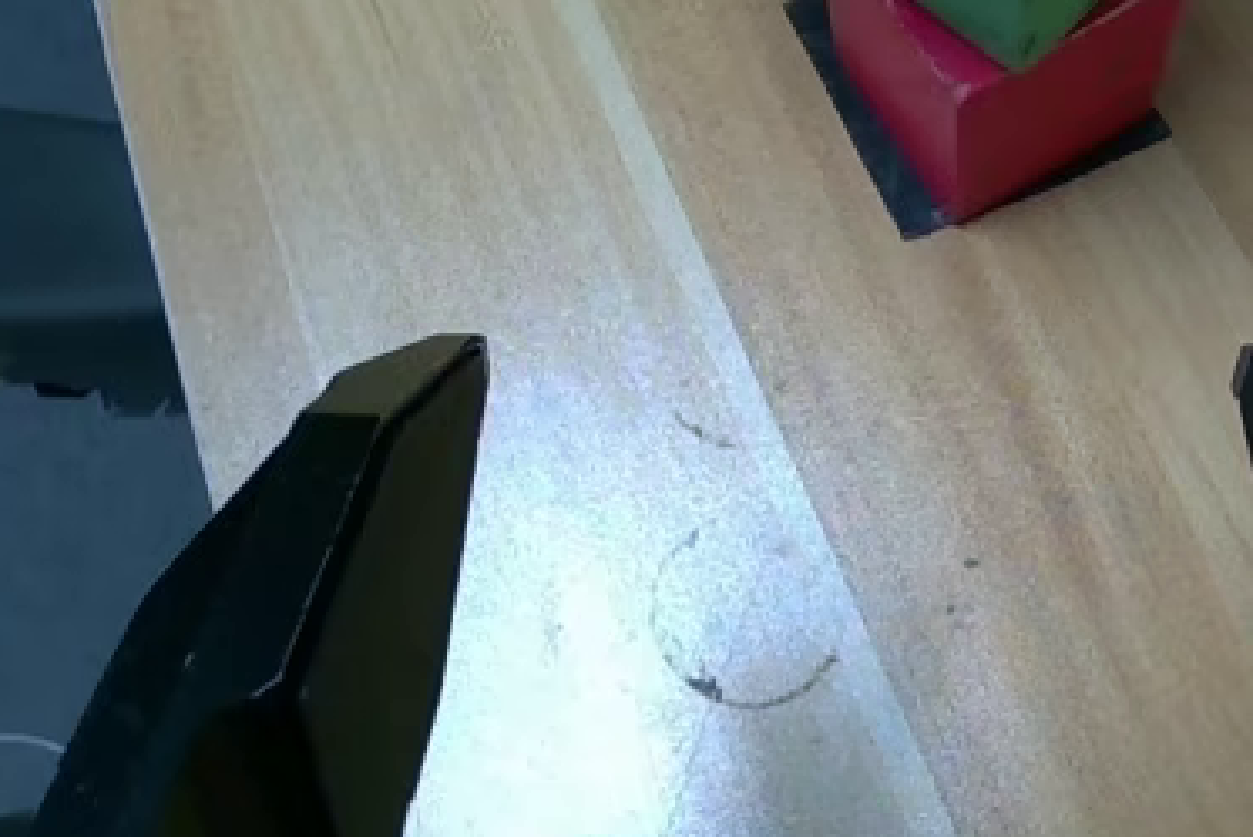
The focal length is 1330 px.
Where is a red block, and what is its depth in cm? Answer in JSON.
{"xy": [982, 129], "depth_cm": 19.8}
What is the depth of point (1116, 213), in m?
0.22
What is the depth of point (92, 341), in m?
0.42
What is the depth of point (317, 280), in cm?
23.2
